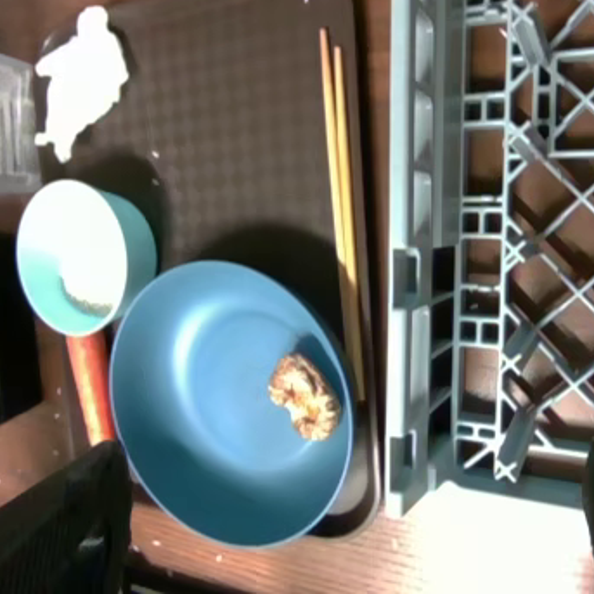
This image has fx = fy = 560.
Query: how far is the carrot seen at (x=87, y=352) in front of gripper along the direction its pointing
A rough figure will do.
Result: That'd be 32 cm.
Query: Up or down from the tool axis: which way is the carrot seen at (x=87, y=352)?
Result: Shift down.
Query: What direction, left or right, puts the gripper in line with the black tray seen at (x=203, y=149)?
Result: From what I can see, left.
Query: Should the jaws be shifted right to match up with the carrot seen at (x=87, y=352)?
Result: no
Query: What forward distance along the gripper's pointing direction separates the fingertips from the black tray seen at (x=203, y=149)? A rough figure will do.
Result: 36 cm in the pointing direction.
